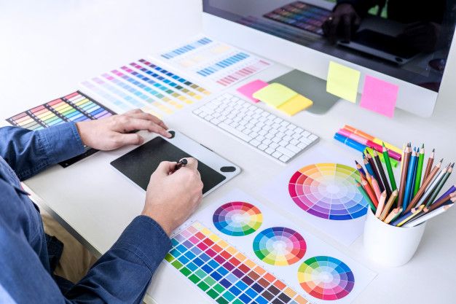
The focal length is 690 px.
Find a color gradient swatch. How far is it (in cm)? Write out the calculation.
Position in the image: (61, 112)
Edges: (7, 121), (113, 111)
Size in pixels = √((113 − 7)² + (121 − 111)²) = 106 px
Actual size ≈ 23.0 cm
Distance from the camera = focal length × actual size / size in pixels = 690 × 23.0 / 106 = 149.7 cm
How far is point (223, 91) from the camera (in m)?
1.568
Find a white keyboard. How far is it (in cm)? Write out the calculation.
Position in the image: (257, 127)
Edges: (203, 105), (305, 147)
Size in pixels = √((305 − 203)² + (147 − 105)²) = 110 px
Actual size ≈ 22.8 cm
Distance from the camera = focal length × actual size / size in pixels = 690 × 22.8 / 110 = 143.0 cm
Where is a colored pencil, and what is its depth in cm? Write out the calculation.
Position in the image: (403, 176)
Edges: (398, 208), (408, 144)
Size in pixels = √((408 − 398)² + (208 − 144)²) = 65 px
Actual size ≈ 10.4 cm
Distance from the camera = focal length × actual size / size in pixels = 690 × 10.4 / 65 = 110.4 cm
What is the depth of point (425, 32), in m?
1.234
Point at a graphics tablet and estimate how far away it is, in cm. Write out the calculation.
Position in the image: (173, 153)
Edges: (114, 160), (239, 168)
Size in pixels = √((239 − 114)² + (168 − 160)²) = 125 px
Actual size ≈ 24.6 cm
Distance from the camera = focal length × actual size / size in pixels = 690 × 24.6 / 125 = 135.8 cm
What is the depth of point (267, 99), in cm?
150.7
